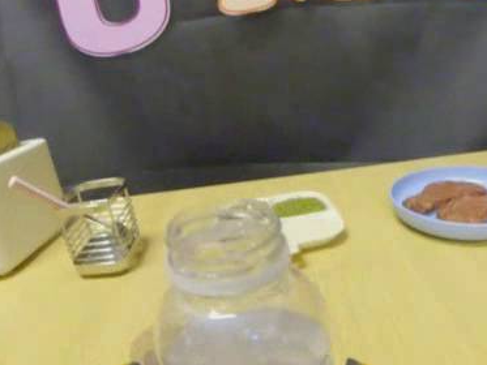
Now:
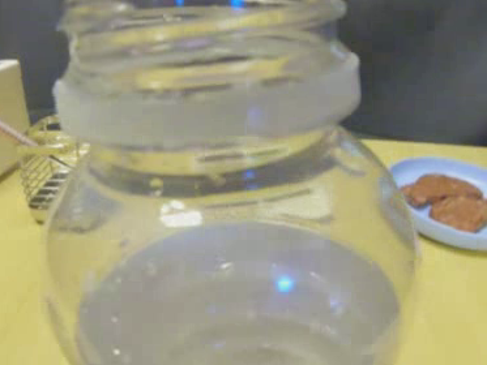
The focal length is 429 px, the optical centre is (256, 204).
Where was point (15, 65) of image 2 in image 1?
[42, 143]
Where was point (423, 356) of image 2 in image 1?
[448, 347]
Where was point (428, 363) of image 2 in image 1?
[454, 352]
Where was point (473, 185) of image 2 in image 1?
[477, 184]
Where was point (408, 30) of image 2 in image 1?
[393, 56]
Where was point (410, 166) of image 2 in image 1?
[414, 179]
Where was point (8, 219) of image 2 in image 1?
[56, 277]
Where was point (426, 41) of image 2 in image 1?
[412, 61]
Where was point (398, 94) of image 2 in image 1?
[396, 119]
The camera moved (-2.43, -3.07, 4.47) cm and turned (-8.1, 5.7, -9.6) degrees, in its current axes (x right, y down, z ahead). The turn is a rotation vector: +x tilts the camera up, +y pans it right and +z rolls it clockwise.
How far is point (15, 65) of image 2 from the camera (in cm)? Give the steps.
Match in image 1: (42, 143)
Lens distortion: too large to triangulate
Estimated depth ≈ 51.8 cm
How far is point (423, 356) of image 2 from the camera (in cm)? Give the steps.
Match in image 1: (448, 347)
Lens distortion: too large to triangulate
Estimated depth ≈ 27.8 cm
